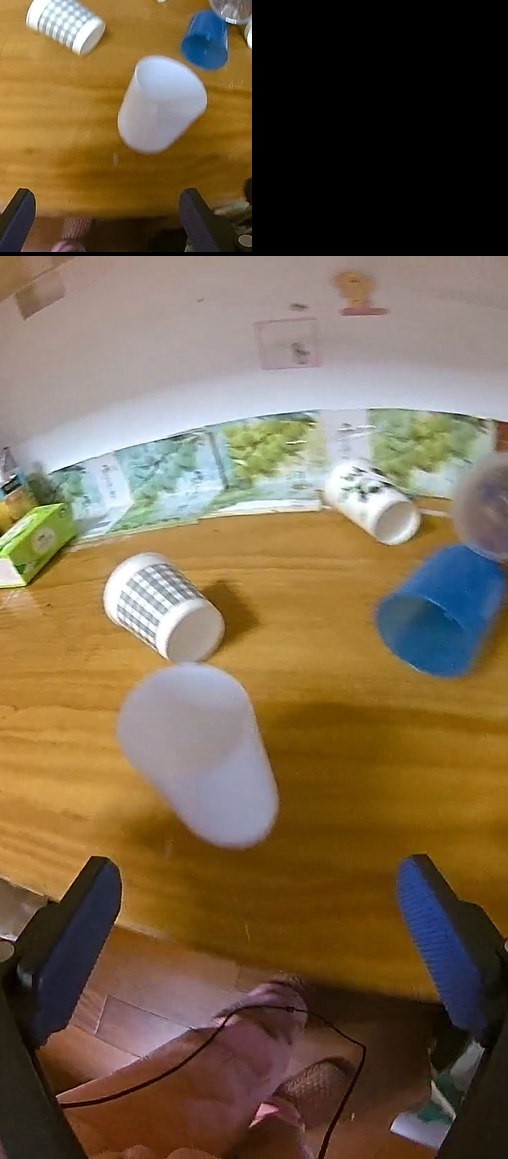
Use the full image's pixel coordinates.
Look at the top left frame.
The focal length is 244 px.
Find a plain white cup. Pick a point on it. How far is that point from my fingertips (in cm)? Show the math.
Where the fingertips would meet: pixel (103, 191), depth ~ 13.1 cm
Plain white cup: pixel (160, 104), depth ~ 18.2 cm
Ahead = object depth - fingertip depth = 18.2 - 13.1 = 5.1 cm
Right of the fingertips ~ 4.3 cm
Down from the fingertips ~ -5.3 cm
Straight-line distance = sqrt(ahead**2 + right**2 + down**2) = sqrt(5.1**2 + 4.3**2 + (-5.3)**2) = 8.5 cm
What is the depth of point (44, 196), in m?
0.218
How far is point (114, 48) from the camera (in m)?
0.324
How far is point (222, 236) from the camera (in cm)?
7.6
